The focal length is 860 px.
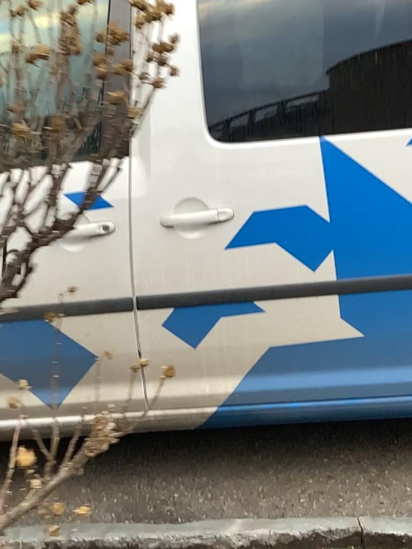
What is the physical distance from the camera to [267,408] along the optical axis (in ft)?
8.11

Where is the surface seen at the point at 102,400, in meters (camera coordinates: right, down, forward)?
(-0.15, 0.18, 1.24)

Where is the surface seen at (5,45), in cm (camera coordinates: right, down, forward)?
(-29, -33, 120)

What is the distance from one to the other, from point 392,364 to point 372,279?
261mm

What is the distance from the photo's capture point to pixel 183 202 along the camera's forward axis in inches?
91.2

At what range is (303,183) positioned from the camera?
2309 millimetres

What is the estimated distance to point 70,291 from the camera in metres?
2.36

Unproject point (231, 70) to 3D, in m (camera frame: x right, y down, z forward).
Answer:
(0.07, -0.55, 2.28)

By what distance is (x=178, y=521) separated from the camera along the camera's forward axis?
7.77ft

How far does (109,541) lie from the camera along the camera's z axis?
2104 millimetres

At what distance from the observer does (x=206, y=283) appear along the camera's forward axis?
7.77 feet

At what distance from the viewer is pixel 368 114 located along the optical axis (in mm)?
2292

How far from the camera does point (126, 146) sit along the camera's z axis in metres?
1.02
